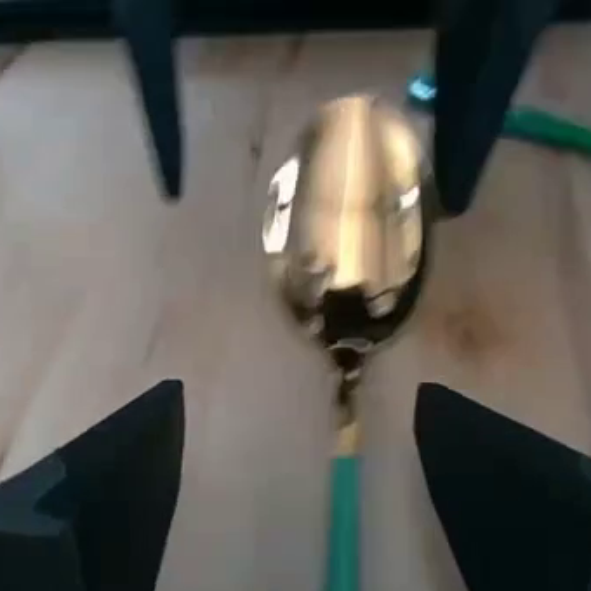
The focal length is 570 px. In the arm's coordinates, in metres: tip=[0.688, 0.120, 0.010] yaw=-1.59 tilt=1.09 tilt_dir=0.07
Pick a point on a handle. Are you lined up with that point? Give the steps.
Handle: pixel (345, 539)
Where the gripper would land if lowered vertically: (311, 437)
Offset right in the picture ≈ 0.004 m
Offset up in the picture ≈ -0.022 m
Picture right, in the arm's axes = (cos(yaw), sin(yaw)) = (cos(-1.59), sin(-1.59)) = (-0.019, -1.000)
Picture up, in the arm's axes = (-sin(yaw), cos(yaw)) = (1.000, -0.019)
Move = offset right * picture right + offset up * picture up = 0.004 * (-0.019, -1.000) + (-0.022) * (1.000, -0.019) = (-0.022, -0.004) m
Goal = tip + move = (0.688, 0.120) + (-0.022, -0.004) = (0.666, 0.116) m
Distance to move = sqrt((-0.022)^2 + (-0.004)^2) = 0.022 m
Lined up (within 0.02 m)? 0.022 >= 0.02, so no
